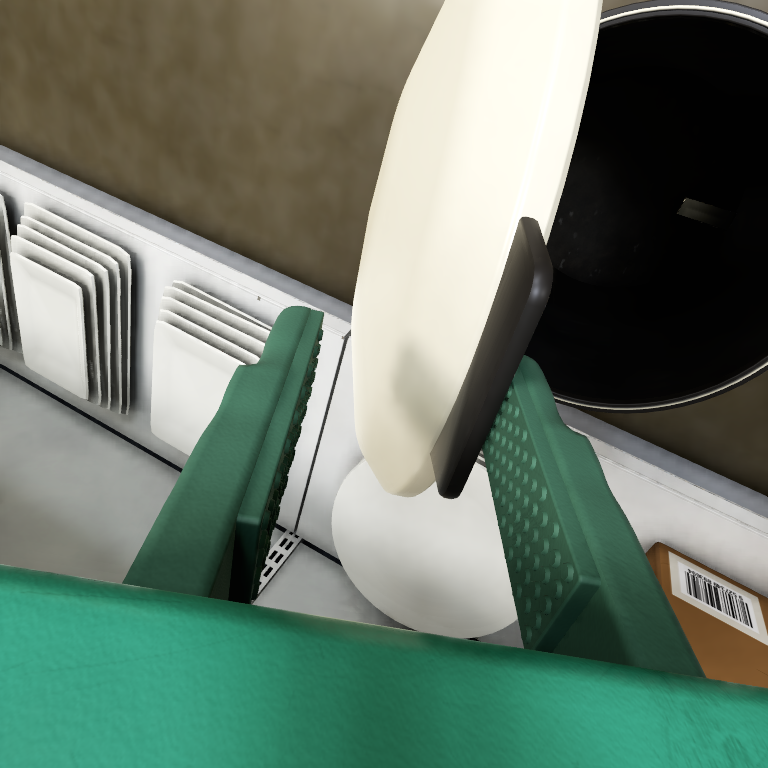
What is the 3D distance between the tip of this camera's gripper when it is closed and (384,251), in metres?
0.048

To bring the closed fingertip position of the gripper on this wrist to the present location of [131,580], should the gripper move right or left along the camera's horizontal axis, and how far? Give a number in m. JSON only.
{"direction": "left", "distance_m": 0.035}

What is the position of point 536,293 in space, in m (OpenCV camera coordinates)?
(0.032, -0.019, 0.106)

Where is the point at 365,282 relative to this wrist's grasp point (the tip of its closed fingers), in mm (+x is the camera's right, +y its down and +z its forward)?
(-13, -29, 54)

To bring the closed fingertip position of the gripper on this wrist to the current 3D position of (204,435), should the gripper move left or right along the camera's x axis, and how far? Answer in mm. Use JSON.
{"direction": "left", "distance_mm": 34}

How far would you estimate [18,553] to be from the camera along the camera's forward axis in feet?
2.537

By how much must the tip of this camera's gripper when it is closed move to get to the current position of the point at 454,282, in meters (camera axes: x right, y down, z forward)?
(0.013, -0.017, -0.009)

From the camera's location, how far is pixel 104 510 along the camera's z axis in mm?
871

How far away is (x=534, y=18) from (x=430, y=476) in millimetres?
133

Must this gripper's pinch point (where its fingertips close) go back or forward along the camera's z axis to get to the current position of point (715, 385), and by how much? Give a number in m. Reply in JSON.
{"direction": "forward", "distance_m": 0.191}

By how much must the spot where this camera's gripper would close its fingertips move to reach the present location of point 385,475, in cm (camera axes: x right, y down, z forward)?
(-0.5, 4.7, 5.8)

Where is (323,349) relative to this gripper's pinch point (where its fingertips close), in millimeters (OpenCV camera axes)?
(-91, -39, 579)

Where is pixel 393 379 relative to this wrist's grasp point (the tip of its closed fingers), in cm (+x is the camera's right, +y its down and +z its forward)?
(-0.3, 0.9, 1.9)

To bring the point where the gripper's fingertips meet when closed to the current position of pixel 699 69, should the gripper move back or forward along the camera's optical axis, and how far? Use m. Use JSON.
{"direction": "forward", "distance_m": 0.326}

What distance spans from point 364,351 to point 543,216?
94mm

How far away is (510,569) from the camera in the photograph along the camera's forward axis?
0.327 feet

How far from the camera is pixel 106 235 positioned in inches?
31.43

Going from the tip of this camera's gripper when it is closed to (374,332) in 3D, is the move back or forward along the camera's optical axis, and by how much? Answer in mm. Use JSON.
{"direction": "forward", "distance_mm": 39}

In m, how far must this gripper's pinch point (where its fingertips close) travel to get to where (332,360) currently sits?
0.587

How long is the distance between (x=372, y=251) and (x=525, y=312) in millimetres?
97
